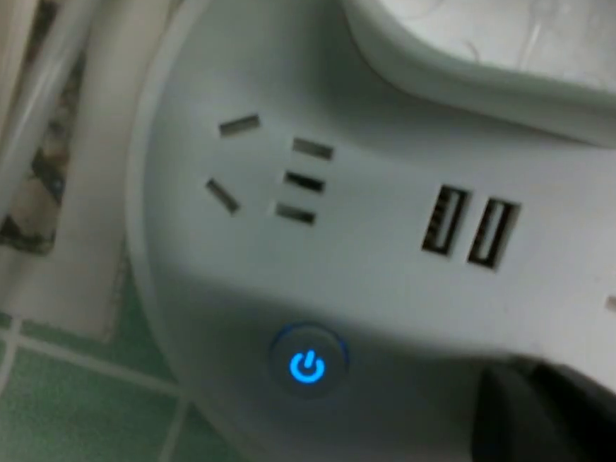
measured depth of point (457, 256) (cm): 12.0
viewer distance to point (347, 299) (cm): 12.4
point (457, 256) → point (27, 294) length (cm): 10.5
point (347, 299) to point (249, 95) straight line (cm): 4.3
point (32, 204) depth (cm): 15.2
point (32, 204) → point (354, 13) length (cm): 9.0
